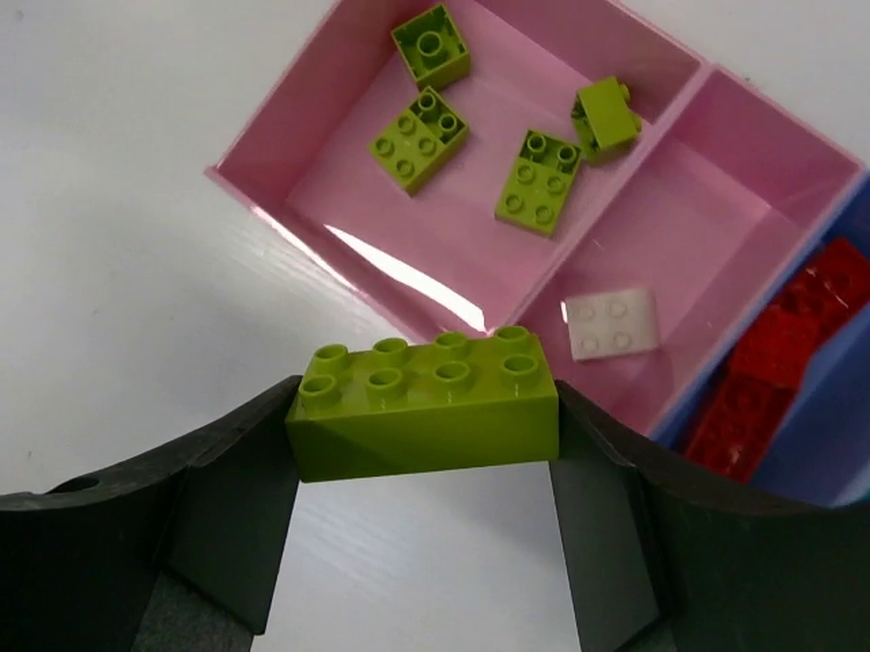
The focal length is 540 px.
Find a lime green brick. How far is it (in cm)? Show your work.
Position in the image: (457, 401)
Edge pixels: (287, 416), (555, 390)
Apparent size = √((555 − 287)² + (416 − 390)²) = 269 px
Real size ≈ 6.3 cm
Distance = focal length × real size ÷ apparent size = 540 × 6.3 ÷ 269 = 12.6 cm
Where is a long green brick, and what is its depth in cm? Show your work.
Position in the image: (427, 135)
Edge pixels: (388, 173), (452, 110)
Apparent size = √((452 − 388)² + (173 − 110)²) = 90 px
Real size ≈ 4.7 cm
Distance = focal length × real size ÷ apparent size = 540 × 4.7 ÷ 90 = 28.2 cm
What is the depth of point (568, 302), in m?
0.271
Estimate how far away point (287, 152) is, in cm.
27.7
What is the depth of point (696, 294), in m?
0.282
